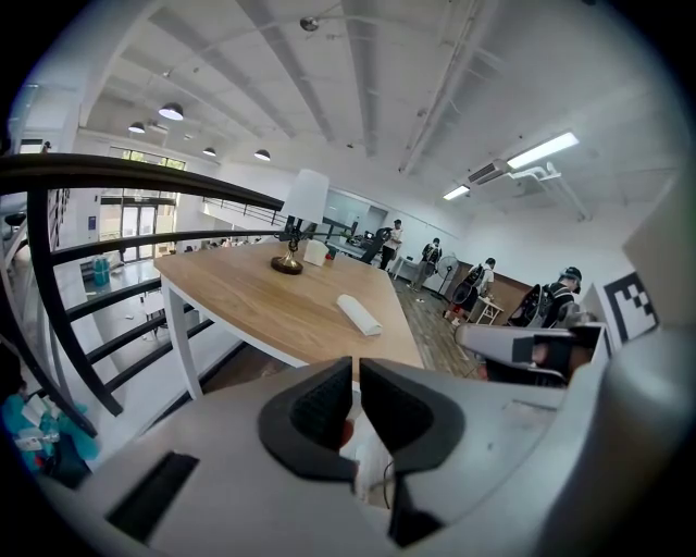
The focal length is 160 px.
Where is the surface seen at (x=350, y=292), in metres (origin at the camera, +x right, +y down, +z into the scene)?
(0.006, 0.059, 0.665)

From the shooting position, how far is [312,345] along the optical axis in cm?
32.0

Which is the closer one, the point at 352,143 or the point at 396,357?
the point at 396,357

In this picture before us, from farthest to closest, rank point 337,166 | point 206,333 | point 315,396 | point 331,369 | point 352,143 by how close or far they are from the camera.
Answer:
1. point 337,166
2. point 352,143
3. point 206,333
4. point 331,369
5. point 315,396

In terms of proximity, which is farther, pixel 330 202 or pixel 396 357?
pixel 330 202

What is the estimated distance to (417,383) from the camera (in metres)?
0.067

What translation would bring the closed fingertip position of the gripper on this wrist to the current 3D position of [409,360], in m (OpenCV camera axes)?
(0.142, 0.154, 0.261)

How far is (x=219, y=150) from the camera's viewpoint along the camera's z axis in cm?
444.4

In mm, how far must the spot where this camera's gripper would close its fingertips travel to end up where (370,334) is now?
327

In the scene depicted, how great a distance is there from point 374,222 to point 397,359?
5227 millimetres

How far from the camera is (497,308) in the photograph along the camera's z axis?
108.63 inches

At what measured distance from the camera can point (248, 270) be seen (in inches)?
19.83

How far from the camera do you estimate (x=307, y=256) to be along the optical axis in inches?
32.62

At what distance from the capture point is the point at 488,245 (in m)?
3.727

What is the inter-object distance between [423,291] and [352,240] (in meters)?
3.481

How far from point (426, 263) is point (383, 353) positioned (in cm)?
464.9

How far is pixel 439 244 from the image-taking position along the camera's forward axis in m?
4.868

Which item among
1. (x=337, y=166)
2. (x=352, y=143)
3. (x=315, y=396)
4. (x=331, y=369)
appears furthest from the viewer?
(x=337, y=166)

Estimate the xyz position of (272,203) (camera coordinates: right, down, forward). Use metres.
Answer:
(-0.481, -0.463, 0.925)

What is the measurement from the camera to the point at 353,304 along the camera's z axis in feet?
1.633

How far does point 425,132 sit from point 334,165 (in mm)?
3202

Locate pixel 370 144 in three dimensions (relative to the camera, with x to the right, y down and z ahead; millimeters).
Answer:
(592, -3755, 3846)

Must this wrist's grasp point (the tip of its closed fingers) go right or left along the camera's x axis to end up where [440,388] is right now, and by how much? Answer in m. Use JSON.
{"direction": "right", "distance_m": 0.033}

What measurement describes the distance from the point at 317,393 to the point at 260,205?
1.034 metres

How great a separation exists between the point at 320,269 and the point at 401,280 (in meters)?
4.518

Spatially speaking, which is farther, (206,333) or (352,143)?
(352,143)

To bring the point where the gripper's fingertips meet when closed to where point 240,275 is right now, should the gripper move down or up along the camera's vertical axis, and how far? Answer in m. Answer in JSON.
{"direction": "up", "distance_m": 0.059}
